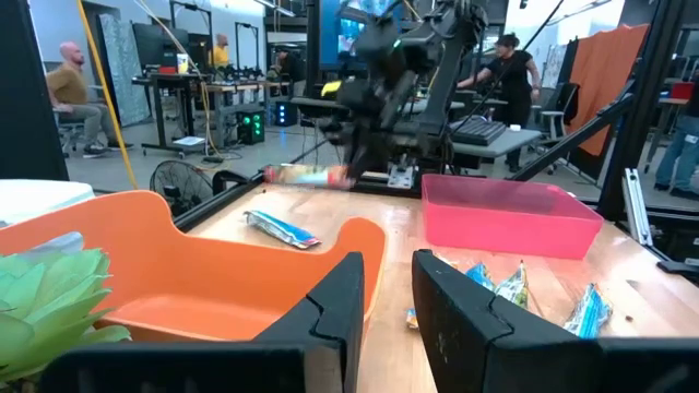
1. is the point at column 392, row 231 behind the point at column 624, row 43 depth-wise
No.
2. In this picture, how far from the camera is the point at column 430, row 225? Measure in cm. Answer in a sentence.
The camera is 55.0 centimetres from the point at column 430, row 225.
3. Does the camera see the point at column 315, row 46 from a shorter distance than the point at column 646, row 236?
No.
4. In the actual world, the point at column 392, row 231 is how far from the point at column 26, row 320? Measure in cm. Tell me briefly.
Somewhere around 50.6 centimetres.
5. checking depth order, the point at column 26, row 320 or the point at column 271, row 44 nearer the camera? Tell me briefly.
Should be the point at column 26, row 320.
